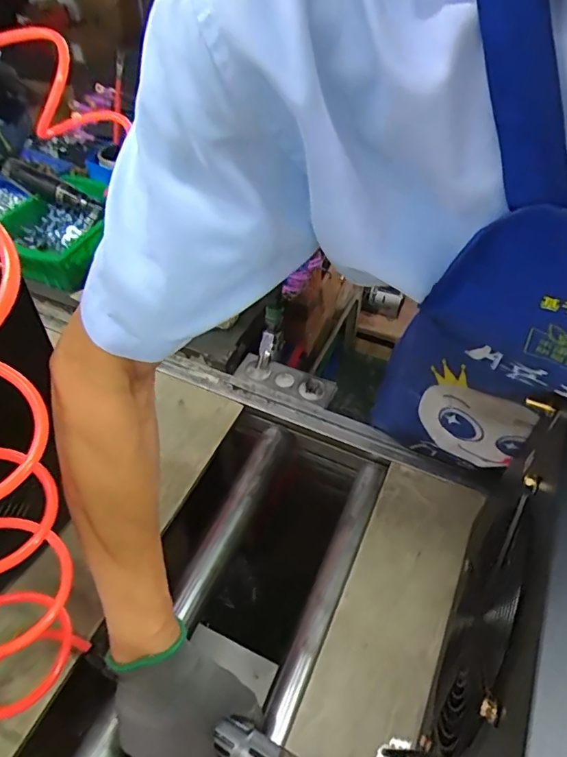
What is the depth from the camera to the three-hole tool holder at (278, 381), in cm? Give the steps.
Edges: (238, 367), (332, 399)
Real size across the view ≈ 15.4 cm
Size in pixels = √((332 − 238)² + (399 − 367)²) = 99 px
Focal length ≈ 510 px
Distance from the camera = focal length × real size ÷ size in pixels = 510 × 15.4 ÷ 99 = 79.3 cm
